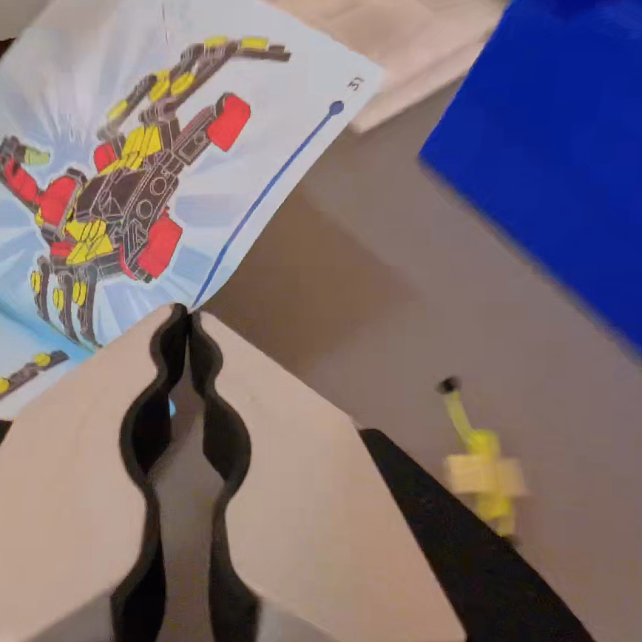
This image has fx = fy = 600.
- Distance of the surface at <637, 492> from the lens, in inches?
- 11.6 in
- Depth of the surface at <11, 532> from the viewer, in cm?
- 6.8 cm
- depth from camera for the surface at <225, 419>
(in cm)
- 10.1 cm
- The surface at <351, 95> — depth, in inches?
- 5.8 in
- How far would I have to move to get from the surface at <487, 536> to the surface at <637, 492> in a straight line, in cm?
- 24.8 cm
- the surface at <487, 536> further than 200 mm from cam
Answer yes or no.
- no
